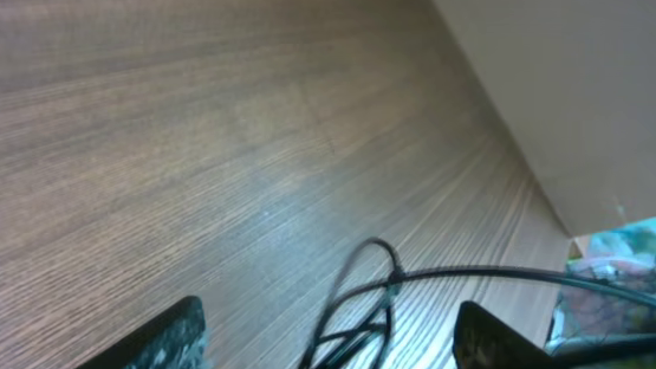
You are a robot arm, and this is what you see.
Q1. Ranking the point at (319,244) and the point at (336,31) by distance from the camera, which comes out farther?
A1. point at (336,31)

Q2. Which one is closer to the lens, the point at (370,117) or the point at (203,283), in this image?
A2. point at (203,283)

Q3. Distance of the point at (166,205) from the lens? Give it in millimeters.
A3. 293

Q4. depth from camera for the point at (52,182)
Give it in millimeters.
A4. 253

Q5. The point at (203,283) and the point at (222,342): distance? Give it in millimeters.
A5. 46

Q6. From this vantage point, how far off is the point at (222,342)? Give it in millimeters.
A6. 285

